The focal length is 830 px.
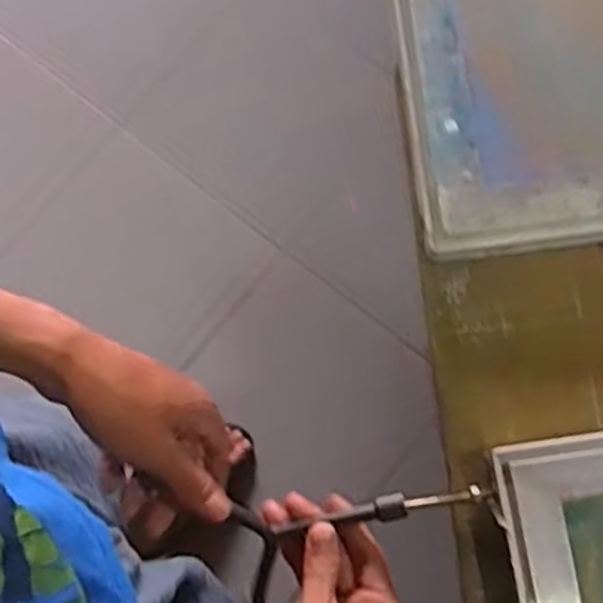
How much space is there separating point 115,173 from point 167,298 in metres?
0.28

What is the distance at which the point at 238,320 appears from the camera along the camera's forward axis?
1578 millimetres

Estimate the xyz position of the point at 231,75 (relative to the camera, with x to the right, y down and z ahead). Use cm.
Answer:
(-13.7, -44.2, 168.6)

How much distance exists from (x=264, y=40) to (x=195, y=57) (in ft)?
0.47

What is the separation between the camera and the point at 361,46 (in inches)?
63.77

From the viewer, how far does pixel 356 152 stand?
1.58 m

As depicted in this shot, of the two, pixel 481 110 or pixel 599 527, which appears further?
pixel 481 110

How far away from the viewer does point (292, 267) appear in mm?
1569

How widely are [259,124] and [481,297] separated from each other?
116.9cm

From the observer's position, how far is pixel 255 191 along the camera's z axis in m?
1.62

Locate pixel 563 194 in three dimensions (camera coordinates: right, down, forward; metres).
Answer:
(0.167, -0.068, 0.539)

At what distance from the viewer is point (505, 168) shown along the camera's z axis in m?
0.55

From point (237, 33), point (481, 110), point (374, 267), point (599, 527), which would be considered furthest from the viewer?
point (237, 33)

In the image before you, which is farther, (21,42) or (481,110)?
(21,42)

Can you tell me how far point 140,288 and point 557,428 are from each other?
1193mm

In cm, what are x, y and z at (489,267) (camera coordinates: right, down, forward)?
(12.4, -2.2, 55.2)

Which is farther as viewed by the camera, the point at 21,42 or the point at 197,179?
the point at 21,42

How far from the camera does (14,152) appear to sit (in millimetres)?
1684

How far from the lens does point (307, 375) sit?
1549 mm

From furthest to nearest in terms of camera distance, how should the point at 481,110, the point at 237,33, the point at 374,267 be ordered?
1. the point at 237,33
2. the point at 374,267
3. the point at 481,110

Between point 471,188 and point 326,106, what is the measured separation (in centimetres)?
111.1

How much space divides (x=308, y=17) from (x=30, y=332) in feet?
4.48

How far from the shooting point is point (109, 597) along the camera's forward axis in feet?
1.70
